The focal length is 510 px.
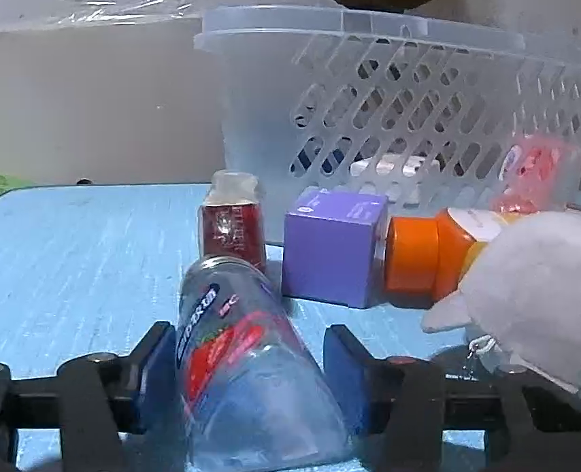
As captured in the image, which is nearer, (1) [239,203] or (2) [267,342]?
(2) [267,342]

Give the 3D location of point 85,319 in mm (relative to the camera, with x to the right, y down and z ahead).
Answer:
(-82, 34, 191)

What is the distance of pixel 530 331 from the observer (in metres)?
0.136

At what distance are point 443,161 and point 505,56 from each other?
0.236 feet

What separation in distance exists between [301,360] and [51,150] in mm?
1074

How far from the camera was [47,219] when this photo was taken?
1.066 feet

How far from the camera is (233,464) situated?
0.111 metres

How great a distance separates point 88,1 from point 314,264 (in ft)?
3.311

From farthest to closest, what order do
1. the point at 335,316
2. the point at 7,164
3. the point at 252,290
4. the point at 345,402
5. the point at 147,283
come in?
1. the point at 7,164
2. the point at 147,283
3. the point at 335,316
4. the point at 252,290
5. the point at 345,402

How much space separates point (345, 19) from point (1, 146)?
40.80 inches

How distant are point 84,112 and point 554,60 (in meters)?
0.987

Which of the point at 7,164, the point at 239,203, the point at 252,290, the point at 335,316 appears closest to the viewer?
the point at 252,290

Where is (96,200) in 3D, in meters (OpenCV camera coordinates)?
(-0.152, -0.027, 0.380)

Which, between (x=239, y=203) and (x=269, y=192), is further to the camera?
(x=269, y=192)

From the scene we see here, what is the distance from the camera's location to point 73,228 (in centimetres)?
30.5

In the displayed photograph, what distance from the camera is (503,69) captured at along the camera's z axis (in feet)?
0.858

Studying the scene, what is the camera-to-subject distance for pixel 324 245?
0.698ft

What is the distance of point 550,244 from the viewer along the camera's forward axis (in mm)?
143

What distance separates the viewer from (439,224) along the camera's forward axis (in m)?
0.211

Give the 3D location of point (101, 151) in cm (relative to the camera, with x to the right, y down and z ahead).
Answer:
(-41.4, -18.5, 104.9)

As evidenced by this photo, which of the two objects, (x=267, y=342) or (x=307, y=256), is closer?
(x=267, y=342)

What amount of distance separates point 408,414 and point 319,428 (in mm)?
35

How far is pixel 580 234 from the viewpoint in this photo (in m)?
0.141
